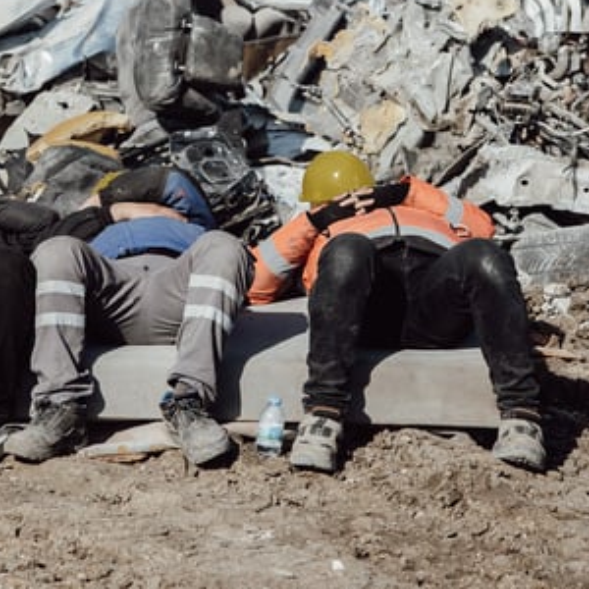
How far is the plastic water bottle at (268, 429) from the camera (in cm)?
516.0
